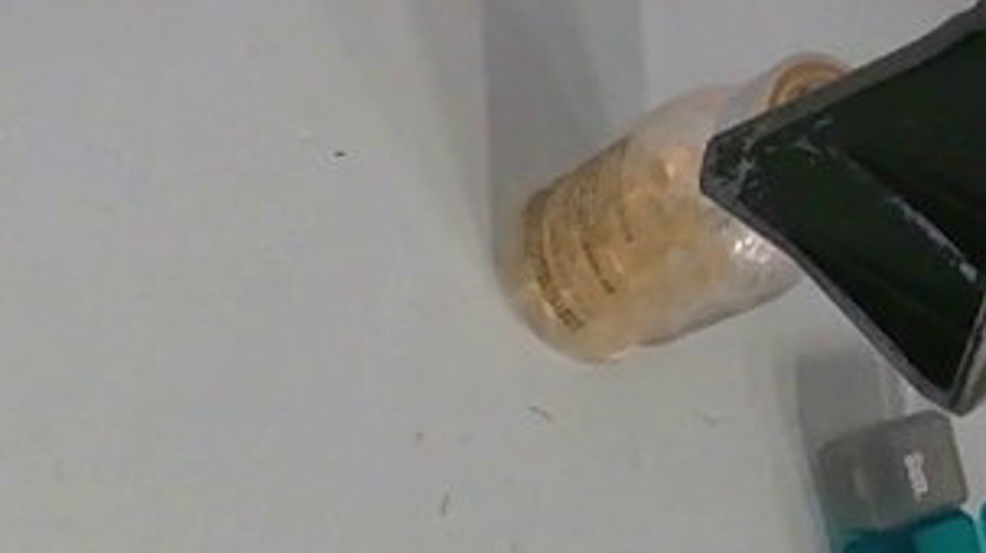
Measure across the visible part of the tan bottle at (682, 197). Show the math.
Physical size ≈ 4.8 cm
Opposite edges: (650, 115), (728, 315)
Size in the image = sqrt((728 - 650)^2 + (315 - 115)^2) = 215 px
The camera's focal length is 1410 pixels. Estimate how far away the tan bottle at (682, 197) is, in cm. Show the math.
Depth = focal length * physical size / size in the image = 1410 * 4.8 / 215 = 31.5 cm
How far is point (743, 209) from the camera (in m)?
0.272
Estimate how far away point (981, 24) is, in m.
0.213
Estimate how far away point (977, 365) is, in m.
0.231
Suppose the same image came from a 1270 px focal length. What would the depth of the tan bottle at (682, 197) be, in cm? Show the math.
Depth = focal length * physical size / size in the image = 1270 * 4.8 / 215 = 28.4 cm
